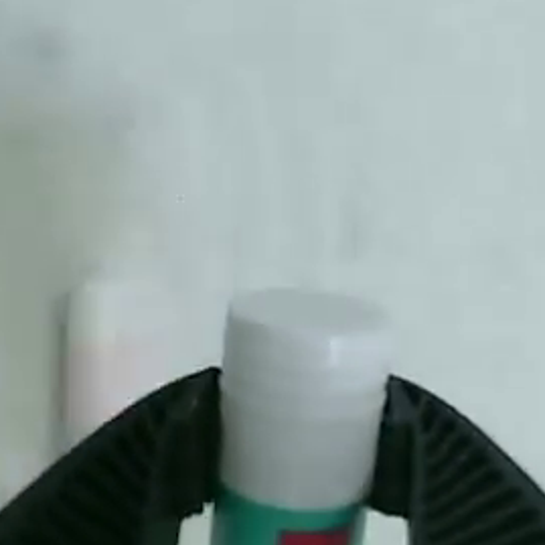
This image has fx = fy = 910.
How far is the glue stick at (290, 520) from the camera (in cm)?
12.1
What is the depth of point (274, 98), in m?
0.188
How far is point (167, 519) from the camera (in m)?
0.107
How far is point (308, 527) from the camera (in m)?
0.121
